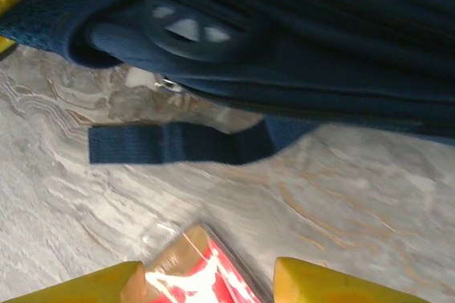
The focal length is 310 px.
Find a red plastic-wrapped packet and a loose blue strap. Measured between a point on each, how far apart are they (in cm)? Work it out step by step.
Red plastic-wrapped packet: pixel (205, 293), depth ~ 18.6 cm
Loose blue strap: pixel (166, 142), depth ~ 17.8 cm
Gap across the image ~ 9.3 cm
Depth gap = 18.6 - 17.8 = 0.8 cm
Total distance = sqrt(gap across the image**2 + depth gap**2) = sqrt(9.3**2 + 0.8**2) = 9.3 cm
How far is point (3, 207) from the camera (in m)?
0.234
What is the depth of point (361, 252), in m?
0.164
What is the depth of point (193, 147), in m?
0.170
